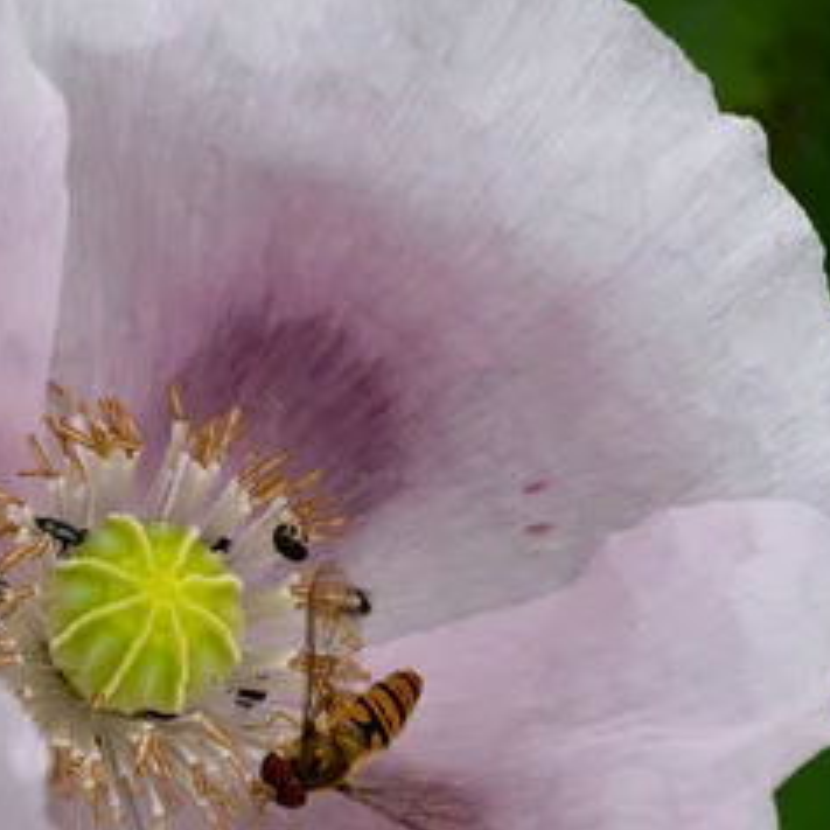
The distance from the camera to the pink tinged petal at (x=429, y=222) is 24.7 cm.
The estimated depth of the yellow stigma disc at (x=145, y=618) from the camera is 26.4 cm.
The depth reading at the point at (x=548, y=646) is 25.5 cm.
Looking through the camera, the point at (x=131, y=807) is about 26.4 cm away.
